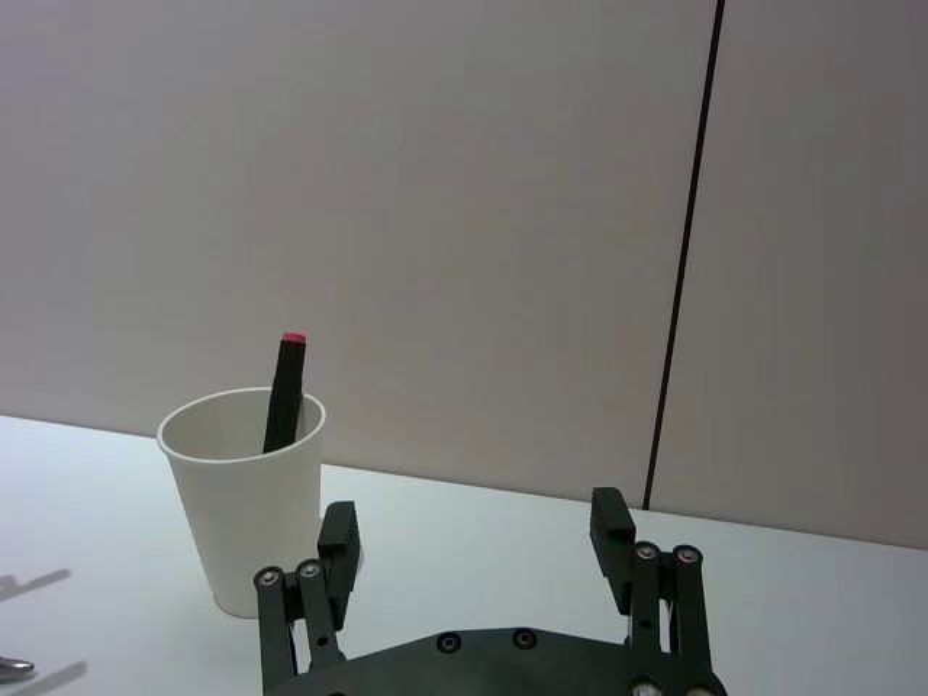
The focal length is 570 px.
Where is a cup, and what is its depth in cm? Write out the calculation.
Location: (242, 502)
Edges: (187, 522), (319, 475)
Apparent span = √((319 - 187)² + (522 - 475)²) = 140 px
True span ≈ 7.5 cm
Depth = focal length × true span / apparent span = 570 × 7.5 / 140 = 30.5 cm
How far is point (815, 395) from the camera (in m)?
0.386
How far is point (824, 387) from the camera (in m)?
0.383
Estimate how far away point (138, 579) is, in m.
0.358
